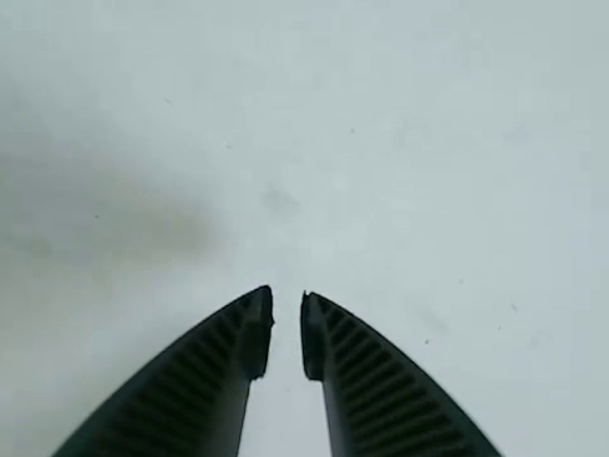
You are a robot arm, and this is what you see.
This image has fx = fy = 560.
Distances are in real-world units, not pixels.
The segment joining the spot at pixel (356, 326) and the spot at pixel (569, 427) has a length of 14 centimeters.
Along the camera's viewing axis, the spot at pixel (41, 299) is 14 centimeters out.
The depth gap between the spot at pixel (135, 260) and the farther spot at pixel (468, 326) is 4 centimeters.
